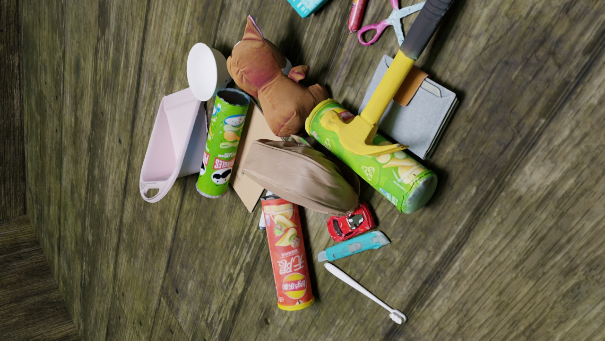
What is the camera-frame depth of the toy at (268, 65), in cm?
74.8
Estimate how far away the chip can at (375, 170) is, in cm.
64.8
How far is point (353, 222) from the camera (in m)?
0.72
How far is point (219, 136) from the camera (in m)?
0.89
